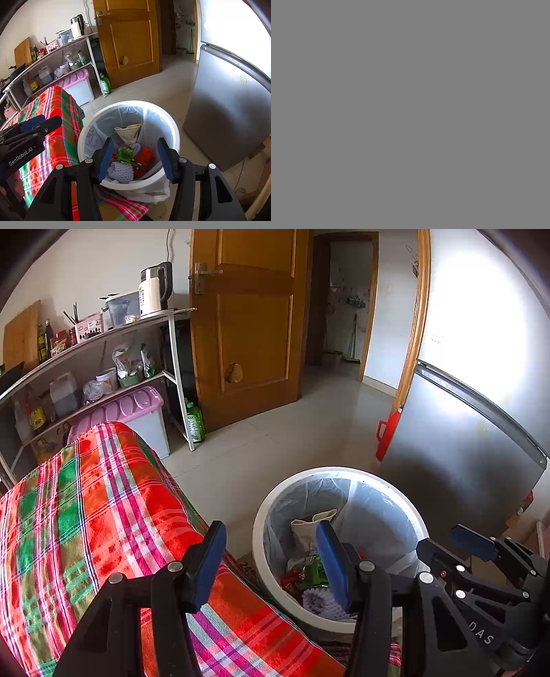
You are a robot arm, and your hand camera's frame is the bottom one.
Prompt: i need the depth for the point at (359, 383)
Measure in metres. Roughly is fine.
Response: Somewhere near 2.15 metres.

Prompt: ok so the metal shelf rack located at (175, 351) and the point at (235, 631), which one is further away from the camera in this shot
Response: That's the metal shelf rack located at (175, 351).

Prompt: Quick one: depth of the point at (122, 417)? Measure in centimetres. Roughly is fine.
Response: 76 centimetres or so.

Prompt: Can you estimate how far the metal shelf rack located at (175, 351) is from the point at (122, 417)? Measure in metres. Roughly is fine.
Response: ~0.38 metres

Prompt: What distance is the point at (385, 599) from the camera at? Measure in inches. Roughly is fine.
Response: It's roughly 2 inches from the lens.

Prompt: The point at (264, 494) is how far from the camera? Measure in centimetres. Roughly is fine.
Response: Maybe 90 centimetres.

